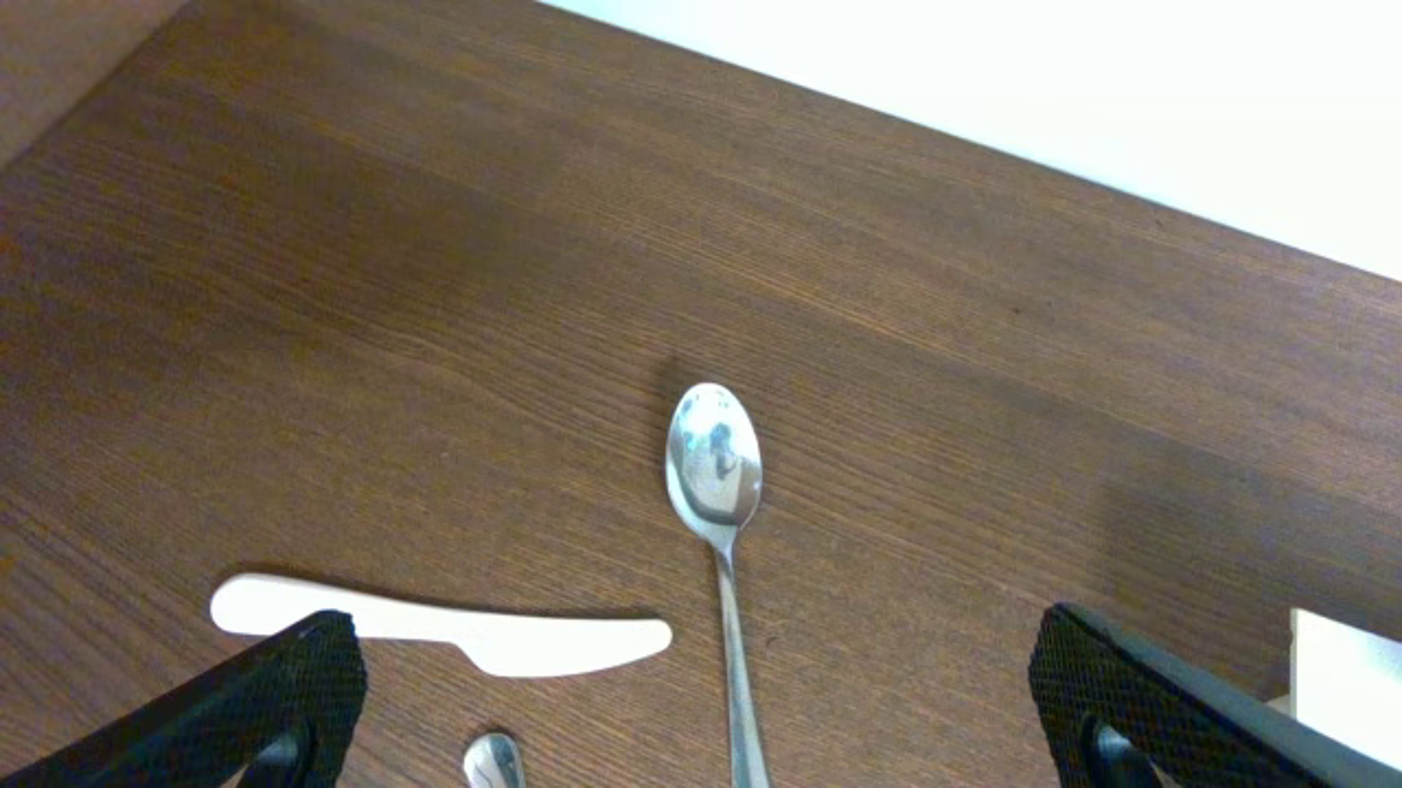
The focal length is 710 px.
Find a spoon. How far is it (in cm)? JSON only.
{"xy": [713, 445], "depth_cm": 29.6}
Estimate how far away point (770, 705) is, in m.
0.273
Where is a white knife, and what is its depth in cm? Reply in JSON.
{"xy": [522, 646], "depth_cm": 27.6}
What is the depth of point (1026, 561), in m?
0.303
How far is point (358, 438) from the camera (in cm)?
31.2
